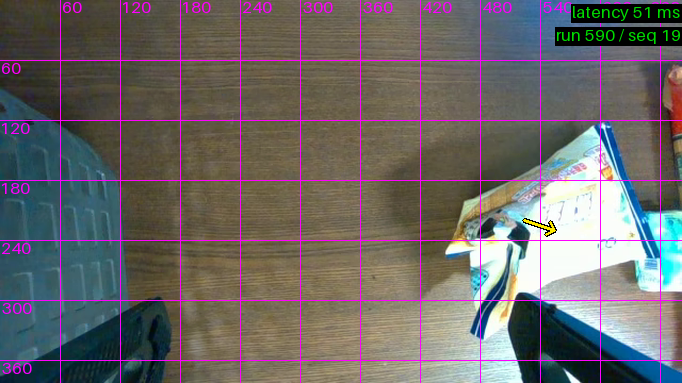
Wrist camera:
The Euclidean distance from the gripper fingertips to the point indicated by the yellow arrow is 0.28 m.
